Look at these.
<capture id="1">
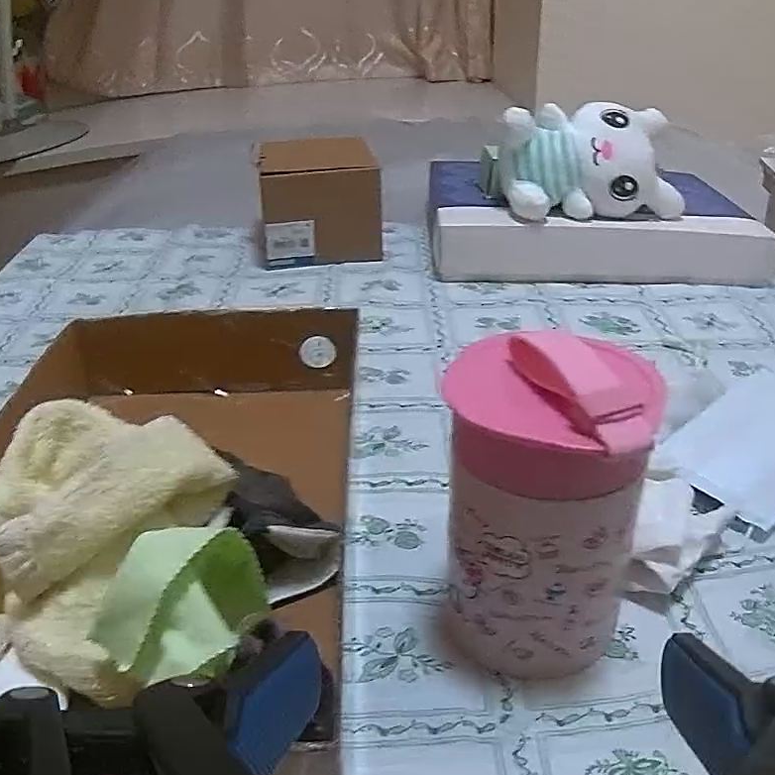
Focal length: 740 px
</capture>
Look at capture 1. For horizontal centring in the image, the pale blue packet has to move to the left.
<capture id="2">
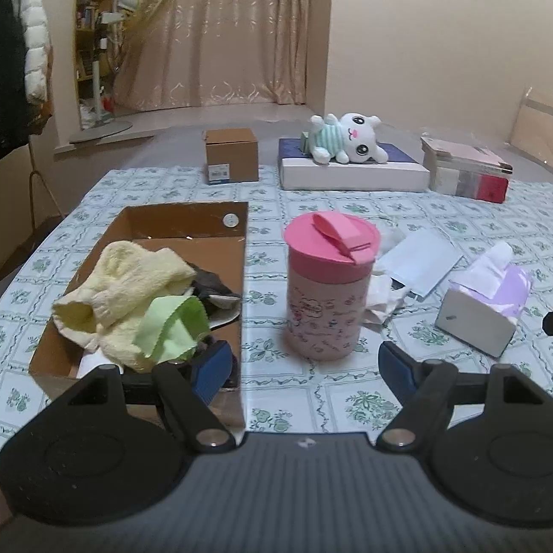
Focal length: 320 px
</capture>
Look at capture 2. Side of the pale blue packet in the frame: right.
